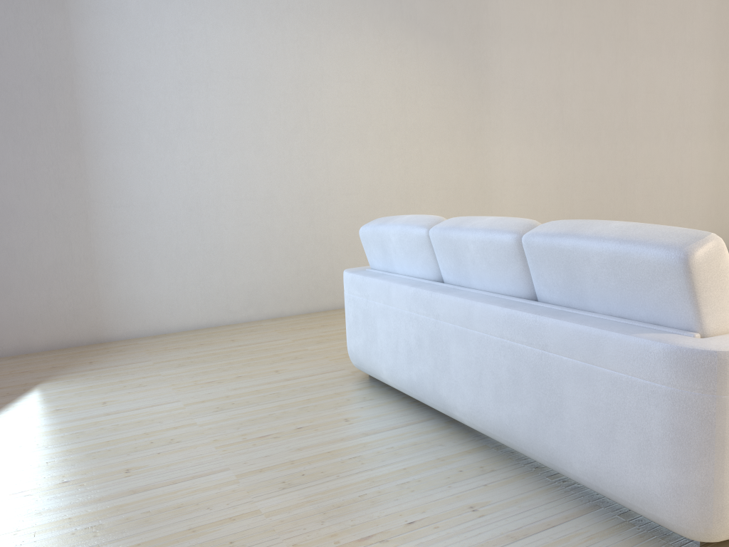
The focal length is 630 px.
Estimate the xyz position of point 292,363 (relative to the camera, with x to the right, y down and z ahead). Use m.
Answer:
(-0.42, 0.52, 3.68)

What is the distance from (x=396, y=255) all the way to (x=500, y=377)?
94cm

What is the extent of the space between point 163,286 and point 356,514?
309cm

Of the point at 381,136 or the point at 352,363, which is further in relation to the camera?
the point at 381,136

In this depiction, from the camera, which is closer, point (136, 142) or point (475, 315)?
point (475, 315)

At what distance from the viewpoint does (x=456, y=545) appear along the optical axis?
1.75 metres

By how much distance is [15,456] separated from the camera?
8.27 feet

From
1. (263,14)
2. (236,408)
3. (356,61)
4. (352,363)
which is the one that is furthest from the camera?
(356,61)

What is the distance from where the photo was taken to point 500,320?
7.10 feet

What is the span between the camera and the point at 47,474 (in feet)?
7.67

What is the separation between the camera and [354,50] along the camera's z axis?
510 cm

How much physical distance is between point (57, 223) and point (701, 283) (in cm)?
394

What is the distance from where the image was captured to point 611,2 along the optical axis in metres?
6.33

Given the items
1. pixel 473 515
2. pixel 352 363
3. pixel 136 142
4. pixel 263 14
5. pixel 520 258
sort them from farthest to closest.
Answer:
pixel 263 14, pixel 136 142, pixel 352 363, pixel 520 258, pixel 473 515

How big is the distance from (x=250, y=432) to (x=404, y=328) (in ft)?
2.58

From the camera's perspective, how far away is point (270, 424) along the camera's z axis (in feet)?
8.94

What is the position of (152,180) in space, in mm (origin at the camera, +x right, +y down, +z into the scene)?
(-1506, -661, 4489)

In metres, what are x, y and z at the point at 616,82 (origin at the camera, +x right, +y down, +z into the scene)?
(2.58, -1.96, 6.47)

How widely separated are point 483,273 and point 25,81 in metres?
3.36

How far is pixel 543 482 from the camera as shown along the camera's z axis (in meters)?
2.09

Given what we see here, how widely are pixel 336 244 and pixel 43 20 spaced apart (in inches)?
101

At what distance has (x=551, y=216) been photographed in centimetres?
625
